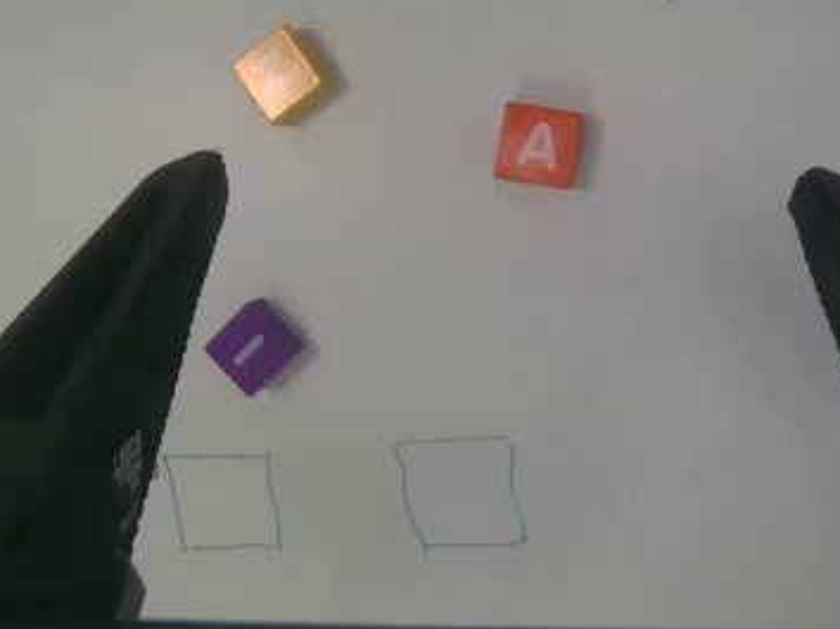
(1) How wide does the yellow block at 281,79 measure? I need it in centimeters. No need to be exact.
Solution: 3 centimeters
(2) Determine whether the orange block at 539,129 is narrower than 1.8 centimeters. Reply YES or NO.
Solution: NO
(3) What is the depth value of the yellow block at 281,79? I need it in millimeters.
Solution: 314 millimeters
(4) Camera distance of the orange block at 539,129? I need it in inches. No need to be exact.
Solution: 12 inches
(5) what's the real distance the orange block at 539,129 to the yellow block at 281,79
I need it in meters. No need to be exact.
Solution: 0.11 meters
